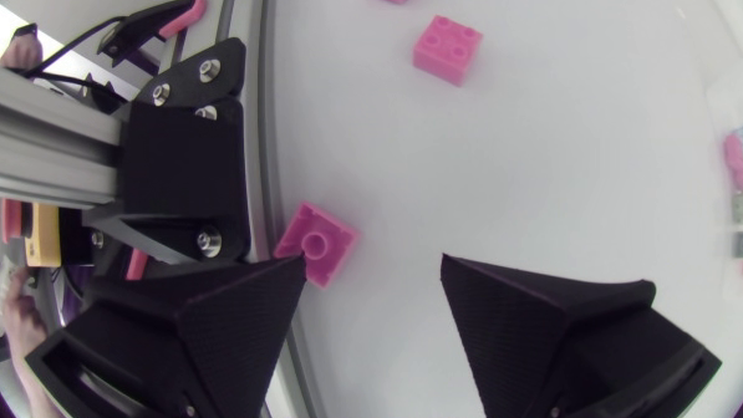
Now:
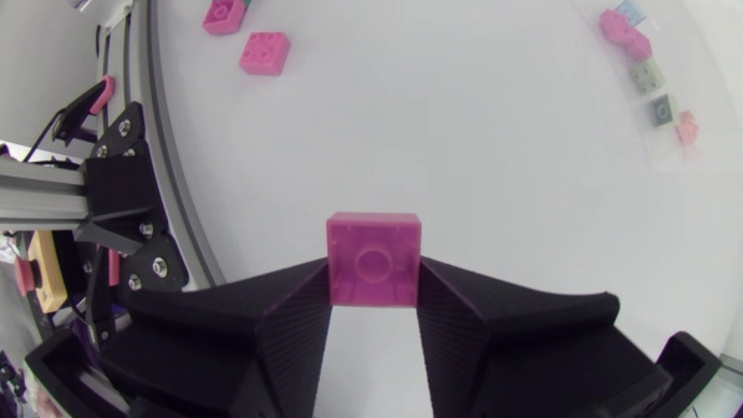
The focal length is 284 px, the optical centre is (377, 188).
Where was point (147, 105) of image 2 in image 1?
[252, 50]
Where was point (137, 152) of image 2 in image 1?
[221, 115]
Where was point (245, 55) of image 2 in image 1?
[428, 41]
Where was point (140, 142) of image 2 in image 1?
[229, 101]
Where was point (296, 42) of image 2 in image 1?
[486, 53]
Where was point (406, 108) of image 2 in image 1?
[592, 189]
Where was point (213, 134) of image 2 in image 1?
[343, 129]
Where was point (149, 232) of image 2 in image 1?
[214, 247]
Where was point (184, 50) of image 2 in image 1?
[317, 0]
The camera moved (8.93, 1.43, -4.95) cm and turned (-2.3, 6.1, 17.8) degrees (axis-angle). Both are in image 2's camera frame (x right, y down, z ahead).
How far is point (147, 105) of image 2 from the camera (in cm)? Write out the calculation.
Same point in image 1: (252, 50)
Lens distortion: too large to triangulate
Estimated depth: about 17.6 cm
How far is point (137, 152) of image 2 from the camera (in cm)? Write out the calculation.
Same point in image 1: (221, 115)
Lens distortion: too large to triangulate
Estimated depth: about 15.9 cm
